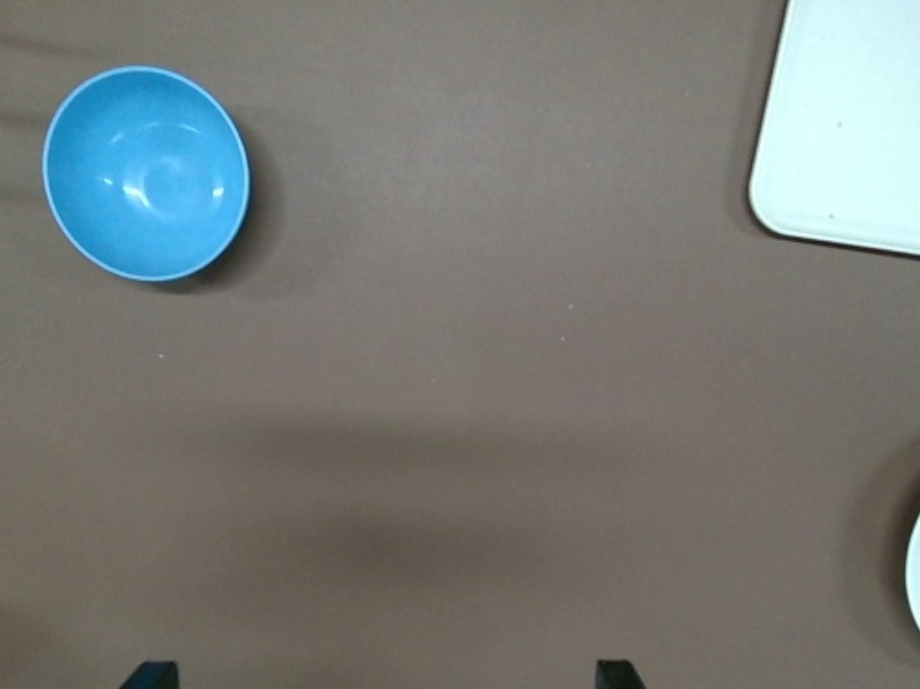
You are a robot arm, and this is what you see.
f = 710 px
Q1. Where in the image can you see the blue bowl? (Use 'absent' if it's out of view.)
A1. [146, 172]

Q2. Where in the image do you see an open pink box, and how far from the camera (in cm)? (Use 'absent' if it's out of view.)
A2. absent

